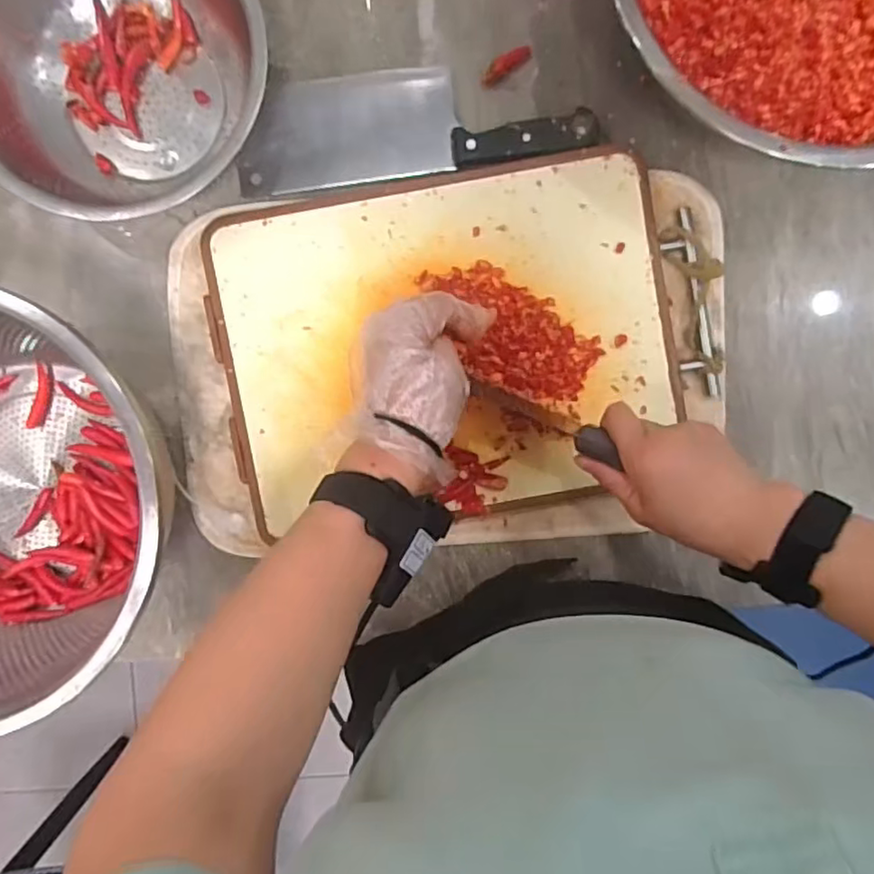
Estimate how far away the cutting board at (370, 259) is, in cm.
47.3
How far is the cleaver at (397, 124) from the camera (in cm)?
47.6
